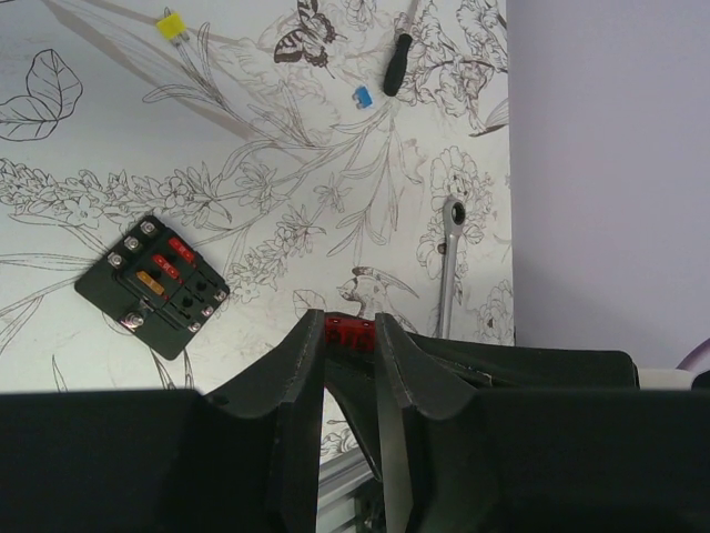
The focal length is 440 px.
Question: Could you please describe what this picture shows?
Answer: A dark gripper holds a small red item above a white surface printed with flowers, where a black fuse block, loose fuses, a wrench and a screwdriver lie.

Question: How far off is the blue fuse @ (362, 97) from whoever took this picture?
Answer: Around 441 millimetres.

Question: Estimate the camera's range to the small red fuse @ (351, 330).
Answer: Around 154 millimetres.

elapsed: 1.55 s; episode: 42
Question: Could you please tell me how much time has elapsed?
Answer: The elapsed time is 1.55 s.

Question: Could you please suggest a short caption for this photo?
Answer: Gripper working with fuses and tools

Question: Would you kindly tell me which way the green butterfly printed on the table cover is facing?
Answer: The butterfly isn't green; it's dark brown or black.

